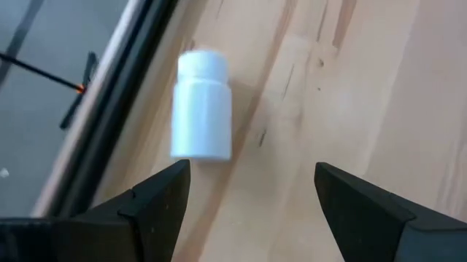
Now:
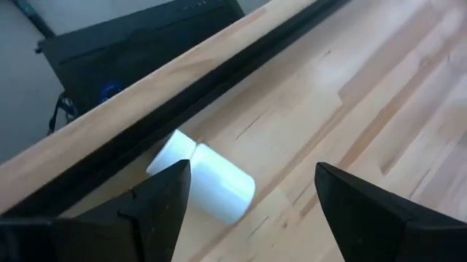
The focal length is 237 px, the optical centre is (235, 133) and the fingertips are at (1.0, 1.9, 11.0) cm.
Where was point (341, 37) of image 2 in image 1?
out of view
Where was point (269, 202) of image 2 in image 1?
[288, 52]
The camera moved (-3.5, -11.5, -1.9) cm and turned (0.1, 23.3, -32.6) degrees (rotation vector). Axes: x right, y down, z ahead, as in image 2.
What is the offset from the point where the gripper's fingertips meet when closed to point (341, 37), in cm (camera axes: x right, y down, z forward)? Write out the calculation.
Match in image 1: out of view, so can't triangulate
Depth by eye ≈ 25.7 cm
Right of the camera ≈ 11.6 cm
Down from the camera ≈ -10.6 cm
Offset = (right, down, depth) − fingertips = (11.6, -10.6, 25.7) − (1.0, 1.9, 11.0) = (10.6, -12.5, 14.7) cm
If I closed now, would that point be between the fingertips? no
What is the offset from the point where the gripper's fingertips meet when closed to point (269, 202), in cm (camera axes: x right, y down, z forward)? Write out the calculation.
Match in image 1: (288, 52)
Lens distortion: small
Without the rotation = (288, 52) rotated by (-0.1, -23.3, 32.6) degrees = (229, 69)
Parallax in y = 69 − 202 = -133 px
Pixels from centre = 69 − 133 = -64 px
Depth = (focal length × move down − pixels from centre × move ahead) ÷ parallax = (237 × (-11.5) − (-64) × (-1.9)) ÷ (-133) = (-2725.5 − 121.6) ÷ (-133) = -2847.1 ÷ (-133) = 21.4 cm
Right of the camera = (x − centre x) × depth ÷ focal length = (269 − 235) × 21.4 ÷ 237 = 3.1 cm
Down from the camera = (y − centre y) × depth ÷ focal length = (202 − 133) × 21.4 ÷ 237 = 6.2 cm
Offset = (right, down, depth) − fingertips = (3.1, 6.2, 21.4) − (1.0, 1.9, 11.0) = (2.1, 4.3, 10.4) cm
If I closed now, would that point be between the fingertips? no
